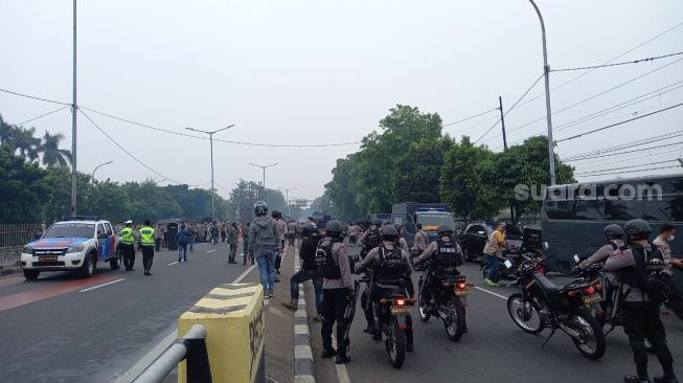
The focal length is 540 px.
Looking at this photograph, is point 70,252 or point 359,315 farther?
point 70,252

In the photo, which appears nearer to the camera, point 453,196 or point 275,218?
point 275,218

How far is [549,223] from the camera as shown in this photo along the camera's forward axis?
17156mm

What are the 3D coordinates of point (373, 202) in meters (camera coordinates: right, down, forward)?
(3.33, 1.13, 55.75)

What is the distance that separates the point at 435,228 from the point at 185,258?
11.0 m

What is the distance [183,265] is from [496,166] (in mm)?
15984

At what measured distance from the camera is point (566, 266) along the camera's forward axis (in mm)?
15797

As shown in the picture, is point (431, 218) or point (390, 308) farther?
point (431, 218)

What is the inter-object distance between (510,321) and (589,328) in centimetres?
276

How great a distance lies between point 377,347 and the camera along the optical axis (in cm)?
782

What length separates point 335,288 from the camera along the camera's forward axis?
23.0 ft

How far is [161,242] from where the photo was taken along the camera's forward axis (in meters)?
37.7

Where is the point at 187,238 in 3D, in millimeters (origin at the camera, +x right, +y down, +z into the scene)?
(-6429, 1946, 22703)

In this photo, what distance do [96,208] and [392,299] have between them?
172ft

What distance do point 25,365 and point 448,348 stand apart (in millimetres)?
5376

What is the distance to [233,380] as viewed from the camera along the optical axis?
3.11 metres

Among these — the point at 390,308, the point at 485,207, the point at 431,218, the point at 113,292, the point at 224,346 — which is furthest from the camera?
the point at 485,207

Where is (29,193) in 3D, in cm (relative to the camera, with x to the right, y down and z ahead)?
(-1918, 10, 3341)

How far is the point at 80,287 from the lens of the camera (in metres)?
13.8

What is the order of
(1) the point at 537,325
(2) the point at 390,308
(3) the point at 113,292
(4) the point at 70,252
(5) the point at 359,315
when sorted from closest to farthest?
1. (2) the point at 390,308
2. (1) the point at 537,325
3. (5) the point at 359,315
4. (3) the point at 113,292
5. (4) the point at 70,252

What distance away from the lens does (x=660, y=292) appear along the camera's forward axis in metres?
5.81

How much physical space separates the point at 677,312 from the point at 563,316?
144cm

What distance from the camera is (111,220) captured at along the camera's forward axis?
55250 mm
